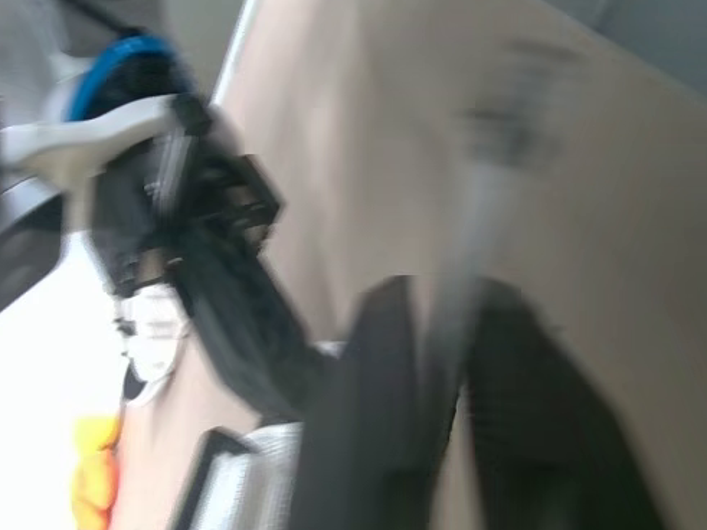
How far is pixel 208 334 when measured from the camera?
18.1cm

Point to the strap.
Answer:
(467, 270)

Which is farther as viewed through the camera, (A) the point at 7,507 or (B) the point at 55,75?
(A) the point at 7,507

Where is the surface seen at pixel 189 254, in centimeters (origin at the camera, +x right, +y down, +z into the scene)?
(-5.4, -0.4, 19.0)

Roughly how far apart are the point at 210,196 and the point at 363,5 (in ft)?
0.498

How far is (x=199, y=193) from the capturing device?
7.72 inches

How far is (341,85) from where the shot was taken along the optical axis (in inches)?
11.45

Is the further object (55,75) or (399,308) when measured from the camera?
(55,75)

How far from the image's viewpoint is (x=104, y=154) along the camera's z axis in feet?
0.612

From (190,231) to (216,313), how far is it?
3.1 centimetres

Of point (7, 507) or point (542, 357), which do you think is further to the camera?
point (7, 507)

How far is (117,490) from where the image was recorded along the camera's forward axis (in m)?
0.707

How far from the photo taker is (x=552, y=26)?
13.0cm

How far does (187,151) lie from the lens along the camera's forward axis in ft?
0.555

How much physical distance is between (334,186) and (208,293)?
0.317ft

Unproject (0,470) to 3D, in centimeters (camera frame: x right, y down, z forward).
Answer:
(-43.2, 25.2, 71.1)

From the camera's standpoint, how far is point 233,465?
13.9 centimetres

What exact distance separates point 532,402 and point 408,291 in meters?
0.028
